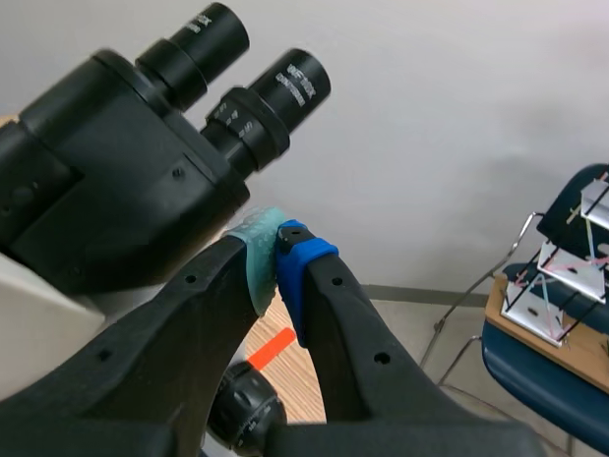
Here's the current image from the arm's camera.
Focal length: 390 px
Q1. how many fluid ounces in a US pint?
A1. 16 fl oz

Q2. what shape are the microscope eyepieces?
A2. They're short cylinders with round ends.

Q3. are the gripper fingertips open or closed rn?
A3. closed, or nearly so

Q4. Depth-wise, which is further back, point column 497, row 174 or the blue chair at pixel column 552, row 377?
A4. Of point column 497, row 174 and the blue chair at pixel column 552, row 377, the one sitting further away is point column 497, row 174.

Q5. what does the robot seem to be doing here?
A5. unclear, gripper is just near a microscope

